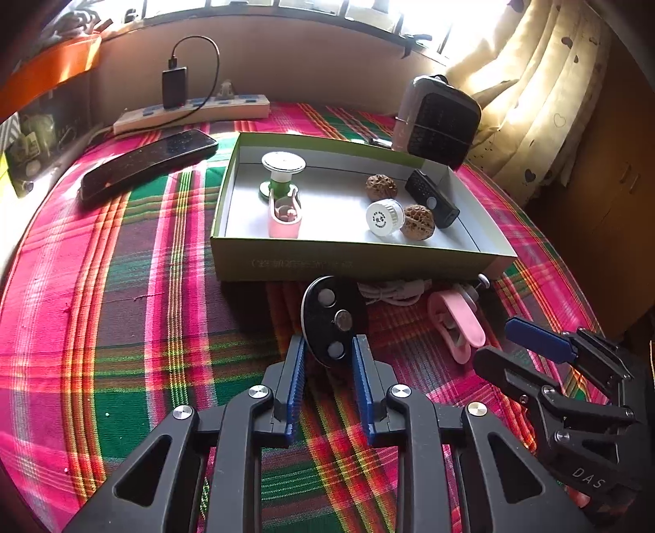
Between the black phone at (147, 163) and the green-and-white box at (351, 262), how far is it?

Around 223 millimeters, point to point.

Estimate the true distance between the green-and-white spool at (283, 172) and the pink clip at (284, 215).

Looks like 34 millimeters.

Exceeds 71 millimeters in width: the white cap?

no

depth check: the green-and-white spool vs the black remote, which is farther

That would be the black remote.

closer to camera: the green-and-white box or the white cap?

The closer one is the green-and-white box.

